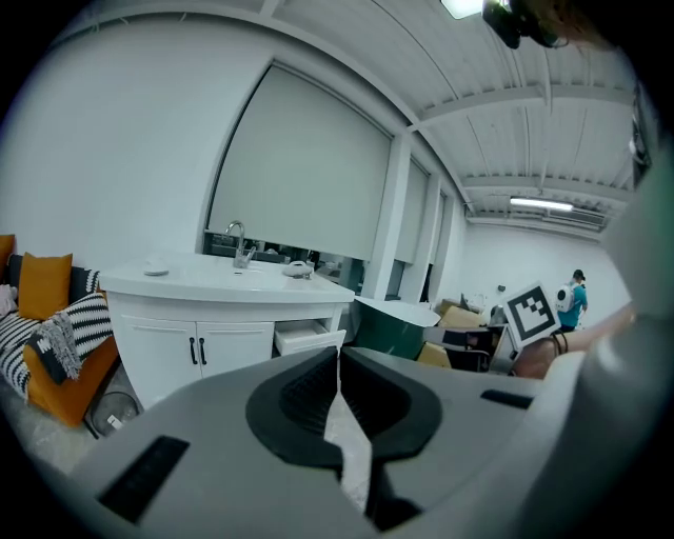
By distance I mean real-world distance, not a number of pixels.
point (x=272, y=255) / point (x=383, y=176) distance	1.6 m.
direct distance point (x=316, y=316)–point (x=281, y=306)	0.2 m.
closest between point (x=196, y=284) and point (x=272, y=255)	Point (x=196, y=284).
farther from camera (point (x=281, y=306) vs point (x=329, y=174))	Point (x=329, y=174).
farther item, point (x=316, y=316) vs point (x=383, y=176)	Point (x=383, y=176).
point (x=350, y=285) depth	2.2 m.
